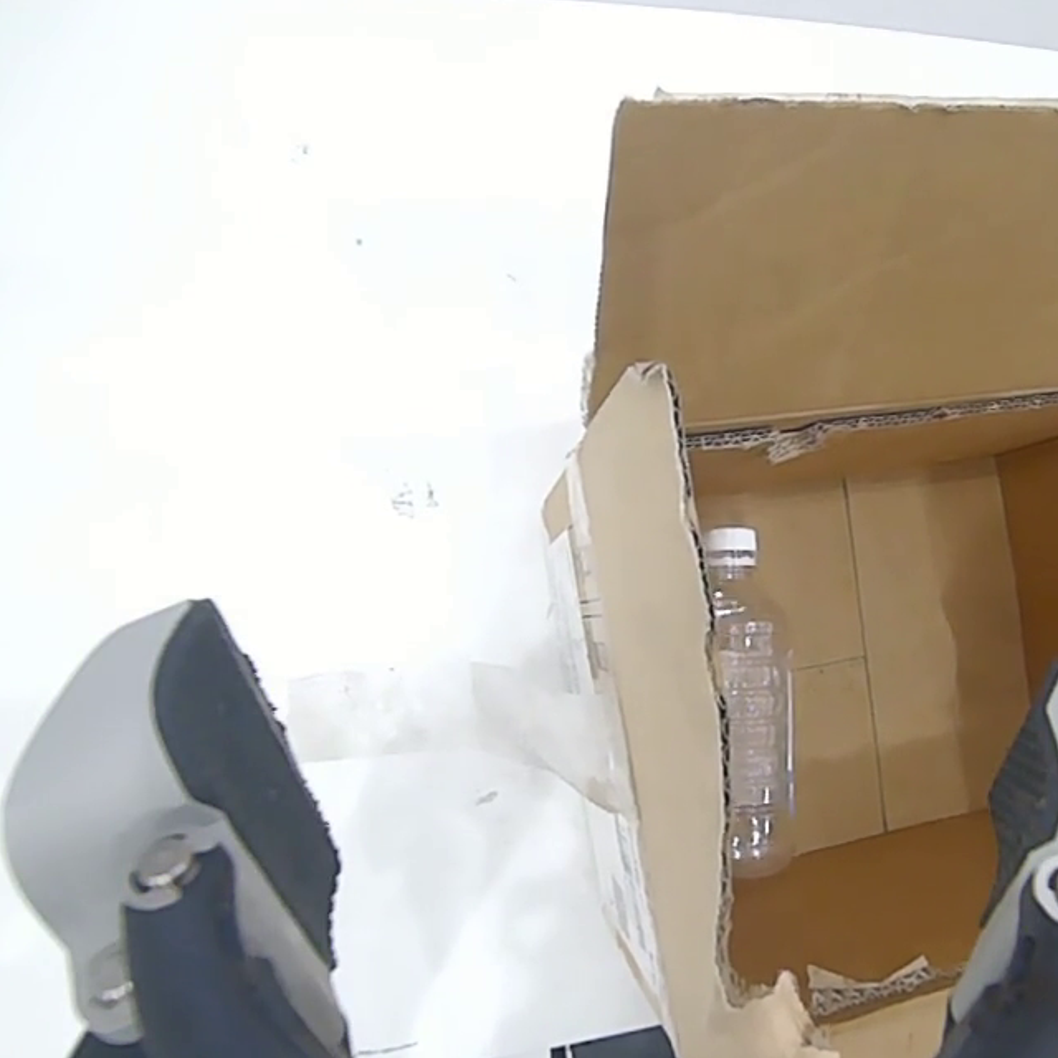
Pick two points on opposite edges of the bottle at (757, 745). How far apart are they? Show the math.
Real size ~ 19.1 cm
Opposite edges: (739, 528), (769, 873)
Apparent size = sqrt((769 - 739)**2 + (873 - 528)**2) = 346 px
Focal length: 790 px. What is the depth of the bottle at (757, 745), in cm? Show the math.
Distance from the camera = focal length * real size / apparent size = 790 * 19.1 / 346 = 43.6 cm
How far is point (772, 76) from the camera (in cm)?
46.6
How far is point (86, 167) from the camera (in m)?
0.38
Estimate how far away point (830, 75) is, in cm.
47.4
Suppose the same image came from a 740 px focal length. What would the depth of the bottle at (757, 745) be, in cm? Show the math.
Distance from the camera = focal length * real size / apparent size = 740 * 19.1 / 346 = 40.8 cm
